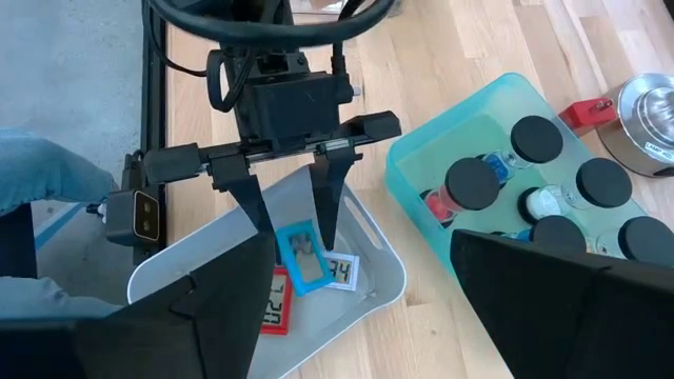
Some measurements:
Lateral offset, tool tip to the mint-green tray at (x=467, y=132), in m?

Roughly 0.150 m right for the mint-green tray at (x=467, y=132).

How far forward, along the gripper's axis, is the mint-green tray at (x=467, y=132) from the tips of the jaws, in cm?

About 32.1 cm.

